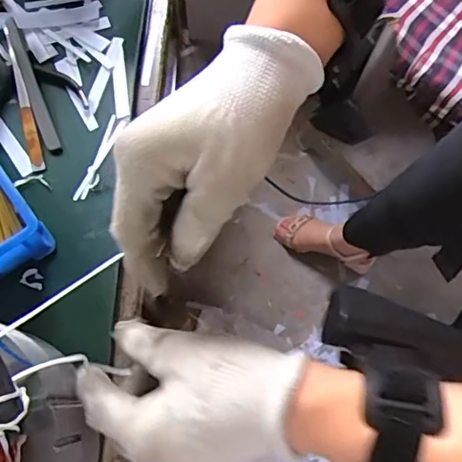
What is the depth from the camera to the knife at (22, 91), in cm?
47.0
